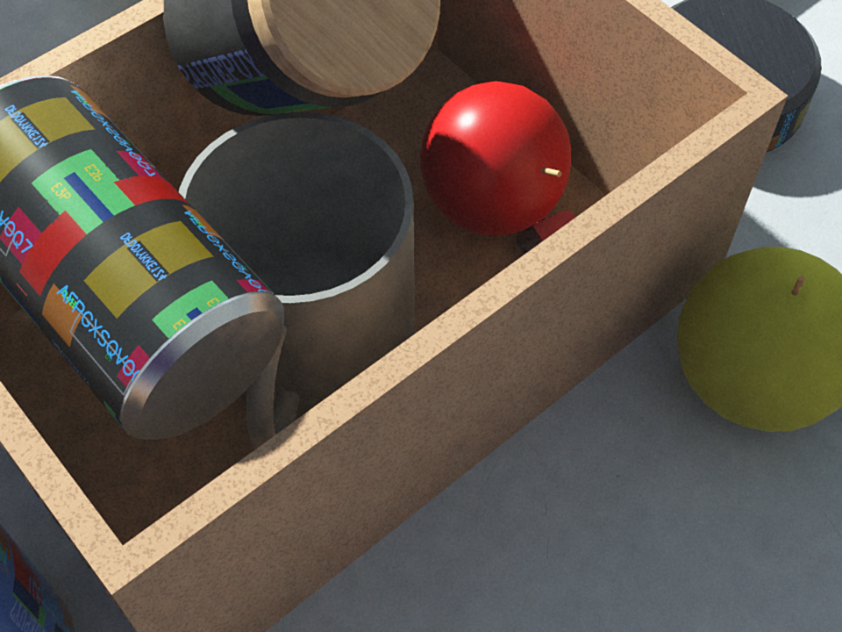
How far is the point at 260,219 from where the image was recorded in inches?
20.32

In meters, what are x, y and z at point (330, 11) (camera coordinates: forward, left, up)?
(0.400, 0.031, 0.103)

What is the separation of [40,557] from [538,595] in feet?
0.658

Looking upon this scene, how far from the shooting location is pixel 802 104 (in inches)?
22.22

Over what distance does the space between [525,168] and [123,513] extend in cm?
22.2

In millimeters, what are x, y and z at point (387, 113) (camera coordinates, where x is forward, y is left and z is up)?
(597, 17, 102)

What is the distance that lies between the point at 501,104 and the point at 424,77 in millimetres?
110

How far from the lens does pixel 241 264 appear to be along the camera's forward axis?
1.280 ft

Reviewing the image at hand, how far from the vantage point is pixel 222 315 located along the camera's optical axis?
14.49 inches

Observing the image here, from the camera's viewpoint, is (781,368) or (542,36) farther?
(542,36)

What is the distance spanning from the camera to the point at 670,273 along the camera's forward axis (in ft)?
1.643

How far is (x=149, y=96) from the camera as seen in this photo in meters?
0.499

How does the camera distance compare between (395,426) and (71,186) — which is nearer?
(71,186)

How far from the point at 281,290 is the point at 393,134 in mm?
107

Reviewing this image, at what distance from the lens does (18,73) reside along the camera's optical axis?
0.455 metres

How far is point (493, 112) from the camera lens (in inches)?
19.99
